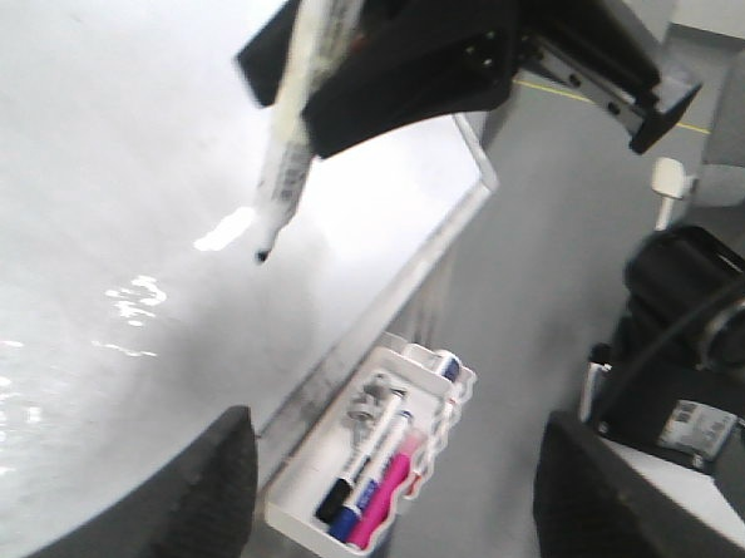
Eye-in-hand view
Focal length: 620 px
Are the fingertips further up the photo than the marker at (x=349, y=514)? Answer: Yes.
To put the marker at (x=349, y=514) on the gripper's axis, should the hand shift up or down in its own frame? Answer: You'd move down.
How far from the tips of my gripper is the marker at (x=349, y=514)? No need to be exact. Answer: Distance is 39 centimeters.
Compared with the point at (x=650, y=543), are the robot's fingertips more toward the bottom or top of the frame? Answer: The robot's fingertips are closer to the top edge than the point at (x=650, y=543).
